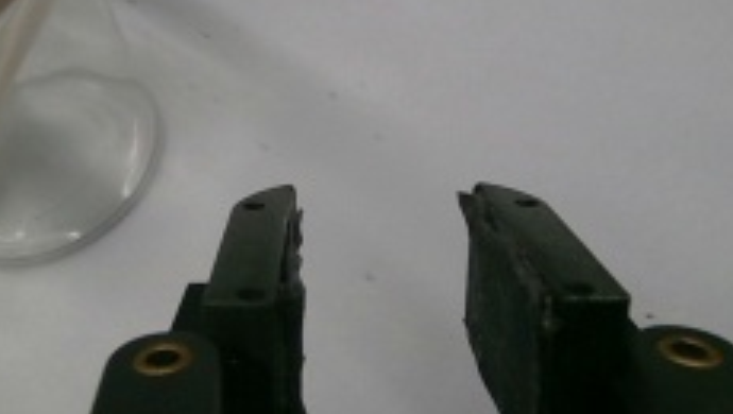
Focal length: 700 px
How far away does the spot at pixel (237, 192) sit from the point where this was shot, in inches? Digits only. 7.8
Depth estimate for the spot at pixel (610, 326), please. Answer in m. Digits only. 0.072
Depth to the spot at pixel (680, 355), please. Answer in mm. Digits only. 72
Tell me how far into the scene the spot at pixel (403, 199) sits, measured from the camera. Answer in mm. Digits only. 193
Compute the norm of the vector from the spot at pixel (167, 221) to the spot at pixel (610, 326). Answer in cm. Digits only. 14.8
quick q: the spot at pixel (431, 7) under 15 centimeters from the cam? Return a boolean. false
